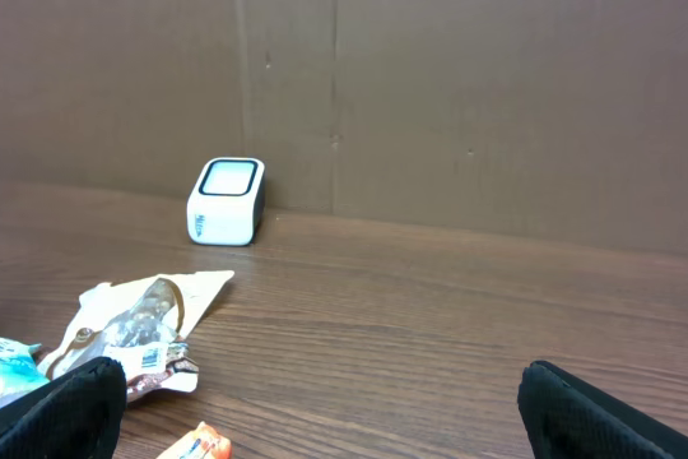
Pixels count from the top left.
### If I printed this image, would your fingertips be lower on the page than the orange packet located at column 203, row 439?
No

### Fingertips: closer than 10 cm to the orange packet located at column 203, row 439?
No

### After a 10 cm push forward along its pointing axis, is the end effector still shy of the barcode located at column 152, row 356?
Yes

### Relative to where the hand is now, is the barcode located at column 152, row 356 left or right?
Left!

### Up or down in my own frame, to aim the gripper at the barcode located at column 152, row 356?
Down

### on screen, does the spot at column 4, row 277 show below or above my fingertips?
Above

